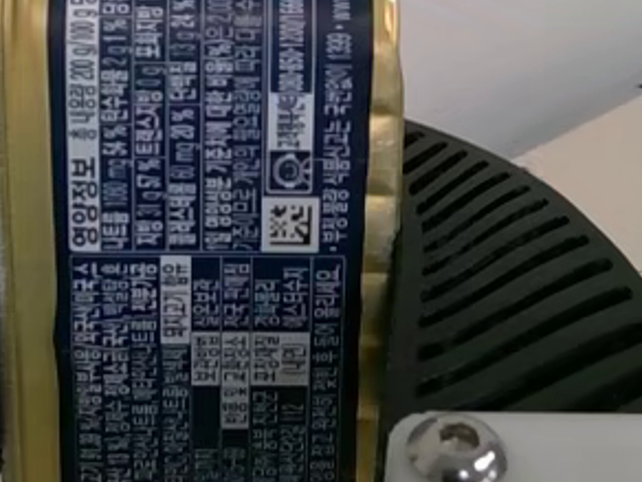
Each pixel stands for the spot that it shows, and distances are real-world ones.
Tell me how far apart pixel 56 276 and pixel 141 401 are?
0.061 ft

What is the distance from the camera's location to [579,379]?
8.7cm

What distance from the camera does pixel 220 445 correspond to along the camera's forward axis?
0.11 m

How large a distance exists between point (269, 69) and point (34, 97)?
0.087 feet

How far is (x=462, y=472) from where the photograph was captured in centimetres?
6.8

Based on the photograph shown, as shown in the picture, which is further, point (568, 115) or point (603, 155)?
point (568, 115)

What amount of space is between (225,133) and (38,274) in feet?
0.09

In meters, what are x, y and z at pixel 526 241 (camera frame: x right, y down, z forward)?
(0.024, 0.000, 0.105)

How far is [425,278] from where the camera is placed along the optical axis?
99mm

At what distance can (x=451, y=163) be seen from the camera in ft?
0.39

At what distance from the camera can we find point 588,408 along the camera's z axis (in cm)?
8.4

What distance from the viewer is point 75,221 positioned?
0.10 meters

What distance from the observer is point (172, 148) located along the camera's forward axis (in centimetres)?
9.7

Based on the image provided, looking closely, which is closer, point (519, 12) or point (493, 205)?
point (493, 205)

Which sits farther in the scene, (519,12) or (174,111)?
(519,12)

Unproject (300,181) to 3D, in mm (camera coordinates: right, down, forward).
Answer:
(-3, -7, 99)

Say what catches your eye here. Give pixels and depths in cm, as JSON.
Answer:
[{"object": "dark blue label", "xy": [220, 430], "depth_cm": 10.7}]

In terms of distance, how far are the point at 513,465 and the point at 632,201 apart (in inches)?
19.45
